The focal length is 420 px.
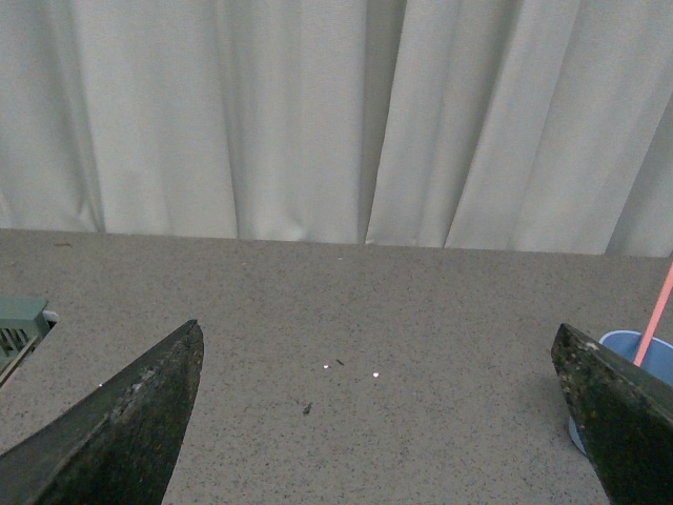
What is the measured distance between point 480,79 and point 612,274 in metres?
0.36

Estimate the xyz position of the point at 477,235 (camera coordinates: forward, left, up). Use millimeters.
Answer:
(657, -222, 37)

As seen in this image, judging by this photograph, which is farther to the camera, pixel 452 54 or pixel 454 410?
pixel 452 54

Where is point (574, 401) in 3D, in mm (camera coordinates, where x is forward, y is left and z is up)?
(90, -52, -31)

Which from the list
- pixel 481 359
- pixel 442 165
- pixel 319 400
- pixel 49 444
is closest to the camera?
pixel 49 444

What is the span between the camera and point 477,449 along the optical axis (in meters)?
0.38

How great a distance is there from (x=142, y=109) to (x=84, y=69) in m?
0.08

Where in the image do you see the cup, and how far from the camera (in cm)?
(623,343), 36.5 cm

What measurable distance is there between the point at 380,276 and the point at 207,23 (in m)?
0.39

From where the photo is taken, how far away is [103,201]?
62.2cm

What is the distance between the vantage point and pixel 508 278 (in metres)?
0.61

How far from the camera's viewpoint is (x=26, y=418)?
377mm

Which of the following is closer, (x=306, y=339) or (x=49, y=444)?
(x=49, y=444)

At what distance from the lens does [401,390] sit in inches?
16.87

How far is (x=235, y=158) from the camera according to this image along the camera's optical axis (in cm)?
60.2

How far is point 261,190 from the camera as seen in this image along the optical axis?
62.9 cm

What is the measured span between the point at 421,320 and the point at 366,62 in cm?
33.5

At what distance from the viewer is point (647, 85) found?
533 mm
